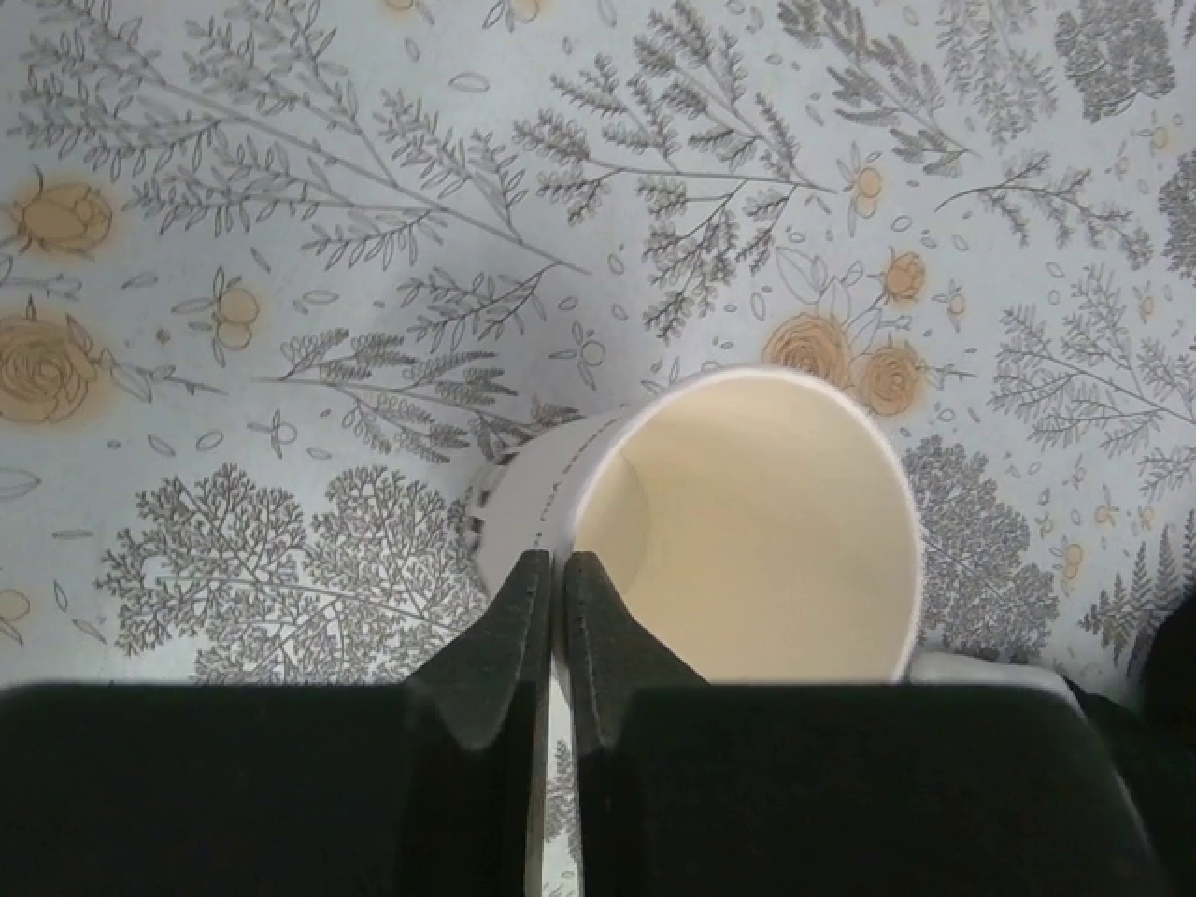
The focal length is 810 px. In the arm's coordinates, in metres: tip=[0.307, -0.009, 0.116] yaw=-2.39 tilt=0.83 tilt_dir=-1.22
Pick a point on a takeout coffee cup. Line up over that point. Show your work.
Takeout coffee cup: pixel (727, 486)
Spot straight below the gripper: (431, 477)
Error right in the image ≈ 0.059 m
Error up in the image ≈ 0.005 m
Image right, in the arm's axes = (cos(yaw), sin(yaw)) = (cos(-2.39), sin(-2.39)) = (-0.731, -0.683)
Image up, in the arm's axes = (-sin(yaw), cos(yaw)) = (0.683, -0.731)
Move = error right × image right + error up × image up = 0.059 × (-0.731, -0.683) + 0.005 × (0.683, -0.731) = (-0.040, -0.044) m
Goal = tip + move = (0.307, -0.009) + (-0.040, -0.044) = (0.267, -0.053) m
Length of the move = √((-0.040)² + (-0.044)²) = 0.059 m
Already lined up (within 0.02 m)? 0.059 ≥ 0.02, so no
